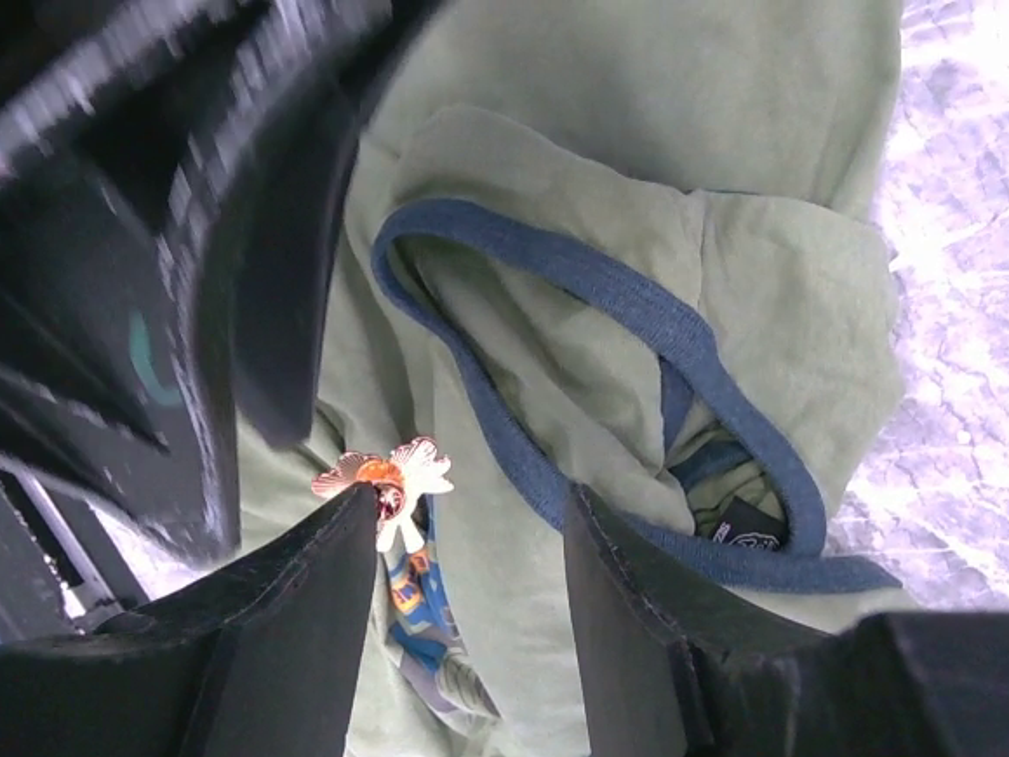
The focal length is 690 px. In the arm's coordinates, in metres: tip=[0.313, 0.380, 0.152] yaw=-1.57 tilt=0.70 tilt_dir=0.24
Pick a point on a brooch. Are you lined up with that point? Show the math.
Brooch: at (385, 479)
Spot straight below the gripper: (529, 417)
Gap right in the picture ≈ -0.018 m
Gap up in the picture ≈ 0.005 m, after correcting for the viewing angle (in raw pixels, the point is below the landing spot)
Picture right, in the arm's axes = (cos(yaw), sin(yaw)) = (cos(-1.57), sin(-1.57)) = (0.001, -1.000)
Picture up, in the arm's axes = (-sin(yaw), cos(yaw)) = (1.000, 0.001)
Move = gap right × picture right + gap up × picture up = -0.018 × (0.001, -1.000) + 0.005 × (1.000, 0.001) = (0.005, 0.018) m
New position = tip + move = (0.313, 0.380) + (0.005, 0.018) = (0.318, 0.398) m
Length of the move = √(0.005² + 0.018²) = 0.019 m
Lined up (within 0.02 m)? 0.019 < 0.02, so yes
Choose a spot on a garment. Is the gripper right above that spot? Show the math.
Garment: at (653, 211)
Spot straight below the gripper: (529, 417)
Gap right in the picture ≈ 0.038 m
Gap up in the picture ≈ 0.067 m
Picture right, in the arm's axes = (cos(yaw), sin(yaw)) = (cos(-1.57), sin(-1.57)) = (0.001, -1.000)
Picture up, in the arm's axes = (-sin(yaw), cos(yaw)) = (1.000, 0.001)
Move = gap right × picture right + gap up × picture up = 0.038 × (0.001, -1.000) + 0.067 × (1.000, 0.001) = (0.067, -0.038) m
New position = tip + move = (0.313, 0.380) + (0.067, -0.038) = (0.380, 0.342) m
Length of the move = √(0.067² + (-0.038)²) = 0.077 m
Lined up (within 0.02 m)? 0.077 ≥ 0.02, so no
